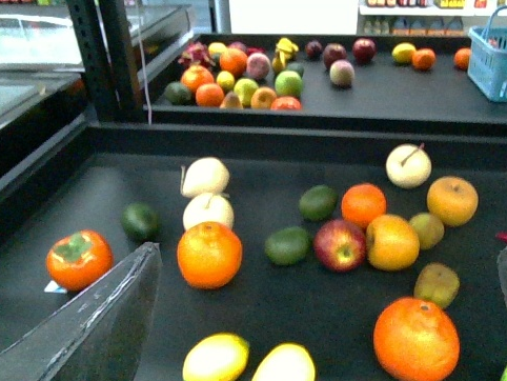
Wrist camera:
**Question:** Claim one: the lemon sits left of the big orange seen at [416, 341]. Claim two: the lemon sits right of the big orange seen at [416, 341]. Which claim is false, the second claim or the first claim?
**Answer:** the second claim

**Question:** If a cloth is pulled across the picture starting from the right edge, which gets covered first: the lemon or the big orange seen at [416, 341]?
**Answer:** the big orange

